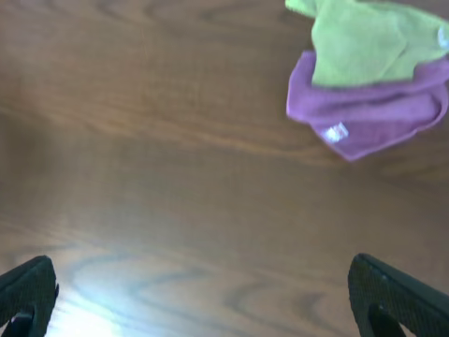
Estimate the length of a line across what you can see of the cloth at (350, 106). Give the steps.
Actual size ≈ 22.4 cm
Endpoints: (287, 103), (445, 112)
Apparent size = √((445 - 287)² + (112 - 103)²) = 158 px
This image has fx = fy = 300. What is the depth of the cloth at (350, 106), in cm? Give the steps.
Distance from the camera = focal length × actual size / apparent size = 300 × 22.4 / 158 = 42.5 cm
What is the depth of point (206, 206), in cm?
44.7
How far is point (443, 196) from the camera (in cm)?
42.4
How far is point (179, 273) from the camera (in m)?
0.425
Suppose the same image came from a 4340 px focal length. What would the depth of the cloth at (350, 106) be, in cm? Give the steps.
Distance from the camera = focal length × actual size / apparent size = 4340 × 22.4 / 158 = 615.3 cm
